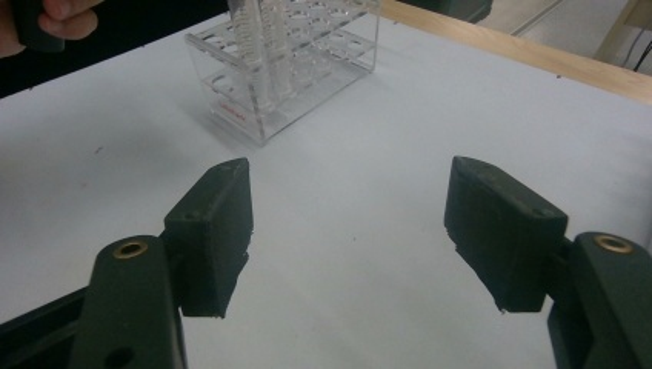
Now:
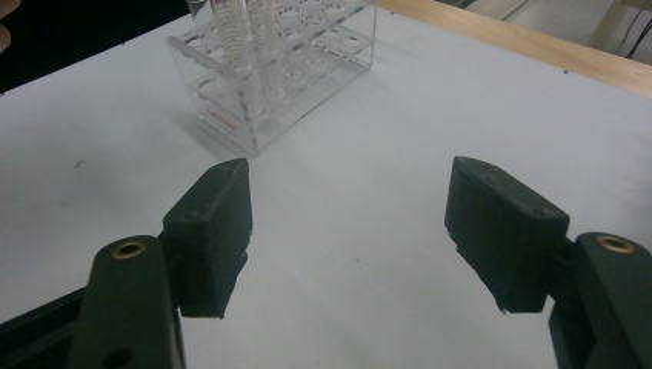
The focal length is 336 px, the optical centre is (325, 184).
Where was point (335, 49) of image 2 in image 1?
[340, 52]
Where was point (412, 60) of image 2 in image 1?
[413, 64]
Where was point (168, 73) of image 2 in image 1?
[183, 72]
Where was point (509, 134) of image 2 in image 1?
[502, 131]
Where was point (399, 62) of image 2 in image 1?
[400, 66]
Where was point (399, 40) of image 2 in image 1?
[401, 47]
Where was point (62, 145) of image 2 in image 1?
[83, 133]
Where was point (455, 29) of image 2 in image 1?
[456, 39]
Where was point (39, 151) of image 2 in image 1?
[62, 138]
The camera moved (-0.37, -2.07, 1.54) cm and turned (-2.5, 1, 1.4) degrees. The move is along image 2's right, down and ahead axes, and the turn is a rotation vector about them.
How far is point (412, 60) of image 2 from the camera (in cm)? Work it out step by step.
Same point in image 1: (413, 64)
Lens distortion: small
With the camera's turn undone = (413, 64) rotated by (2.5, -1, -1.4) degrees = (405, 46)
Disparity in y = 46 - 60 = -14 px
Pixels from centre = 46 - 184 = -138 px
Depth = (focal length * move down - pixels from centre * move ahead) / disparity = (336 * (-2.07) - (-138) * 1.54) / (-14) = (-695.52 - (-212.52)) / (-14) = -483 / (-14) = 34.5 cm
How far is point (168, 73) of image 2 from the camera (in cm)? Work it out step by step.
Same point in image 1: (183, 72)
Lens distortion: small
With the camera's turn undone = (183, 72) rotated by (2.5, -1, -1.4) degrees = (171, 58)
Disparity in y = 58 - 73 = -15 px
Pixels from centre = 58 - 184 = -126 px
Depth = (focal length * move down - pixels from centre * move ahead) / disparity = (336 * (-2.07) - (-126) * 1.54) / (-15) = (-695.52 - (-194.04)) / (-15) = -501.48 / (-15) = 33.4 cm
